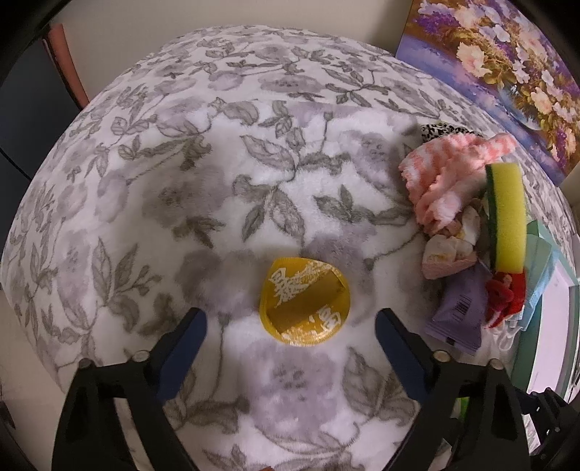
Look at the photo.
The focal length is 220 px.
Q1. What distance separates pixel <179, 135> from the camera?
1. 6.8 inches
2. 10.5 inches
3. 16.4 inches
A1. 1.

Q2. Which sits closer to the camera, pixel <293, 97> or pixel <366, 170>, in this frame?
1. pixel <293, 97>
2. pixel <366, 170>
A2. 2.

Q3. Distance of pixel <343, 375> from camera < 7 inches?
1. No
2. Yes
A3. 2.

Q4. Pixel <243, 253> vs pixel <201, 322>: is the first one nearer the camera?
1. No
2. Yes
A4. 1.

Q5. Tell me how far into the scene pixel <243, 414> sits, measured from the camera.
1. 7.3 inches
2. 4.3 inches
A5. 2.

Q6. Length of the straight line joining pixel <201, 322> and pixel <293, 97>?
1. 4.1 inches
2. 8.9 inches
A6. 2.

